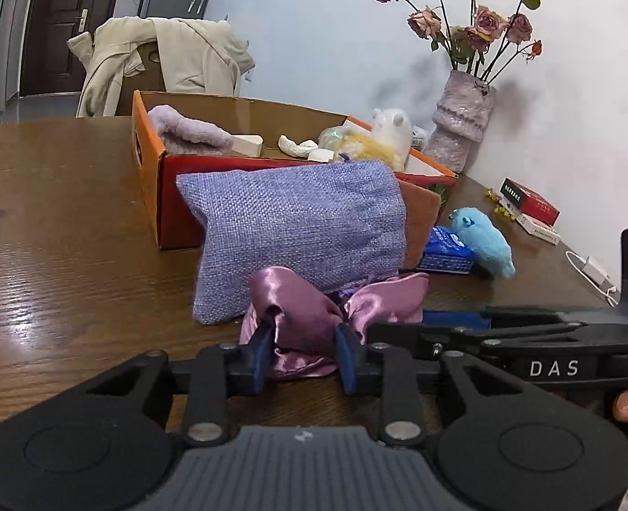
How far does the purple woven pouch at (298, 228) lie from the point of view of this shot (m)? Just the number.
0.19
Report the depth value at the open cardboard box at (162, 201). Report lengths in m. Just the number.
0.20
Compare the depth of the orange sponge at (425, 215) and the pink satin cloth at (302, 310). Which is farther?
orange sponge
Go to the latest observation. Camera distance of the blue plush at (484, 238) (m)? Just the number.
0.30
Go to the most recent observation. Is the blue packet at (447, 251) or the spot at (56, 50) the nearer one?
blue packet at (447, 251)
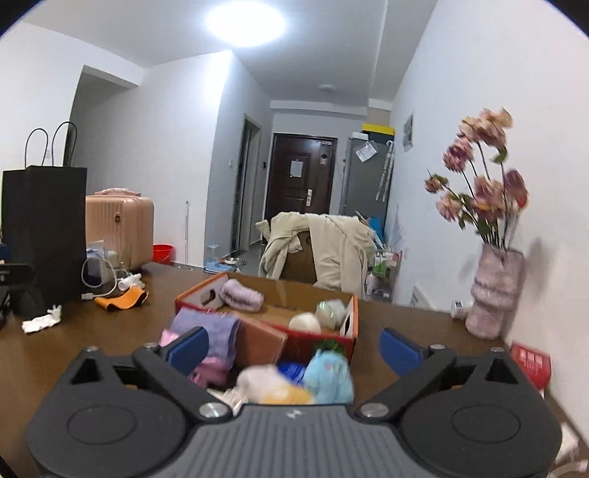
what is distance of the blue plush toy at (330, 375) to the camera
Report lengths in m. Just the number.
0.33
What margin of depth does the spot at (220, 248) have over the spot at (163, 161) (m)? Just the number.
0.67
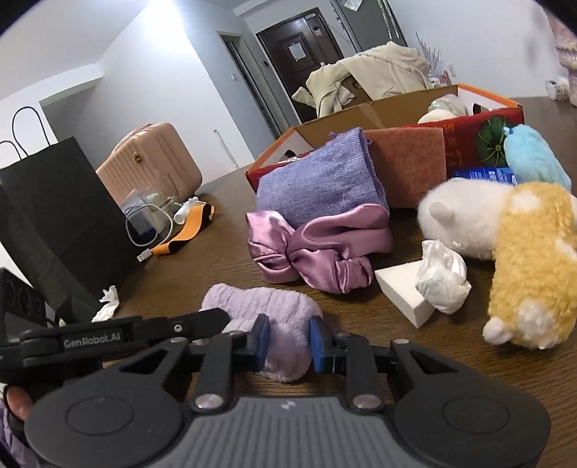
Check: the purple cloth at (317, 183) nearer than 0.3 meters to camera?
Yep
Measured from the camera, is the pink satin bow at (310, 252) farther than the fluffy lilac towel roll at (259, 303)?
Yep
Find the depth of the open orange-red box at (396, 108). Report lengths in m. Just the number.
0.38
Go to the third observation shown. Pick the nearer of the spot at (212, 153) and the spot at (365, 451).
spot at (365, 451)
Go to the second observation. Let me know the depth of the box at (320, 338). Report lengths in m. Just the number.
0.42
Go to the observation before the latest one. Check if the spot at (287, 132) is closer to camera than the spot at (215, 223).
Nope
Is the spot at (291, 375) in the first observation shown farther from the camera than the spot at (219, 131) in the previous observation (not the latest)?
Nope
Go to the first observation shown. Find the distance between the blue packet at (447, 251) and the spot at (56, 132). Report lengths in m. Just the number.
0.50
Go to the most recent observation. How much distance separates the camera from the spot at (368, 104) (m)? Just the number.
0.39
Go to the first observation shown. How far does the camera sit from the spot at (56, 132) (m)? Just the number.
0.33
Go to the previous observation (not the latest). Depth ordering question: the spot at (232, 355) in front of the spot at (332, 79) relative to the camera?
Yep
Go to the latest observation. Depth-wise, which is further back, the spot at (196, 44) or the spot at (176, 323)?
spot at (196, 44)
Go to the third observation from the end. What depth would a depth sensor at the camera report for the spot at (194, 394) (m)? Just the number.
0.07
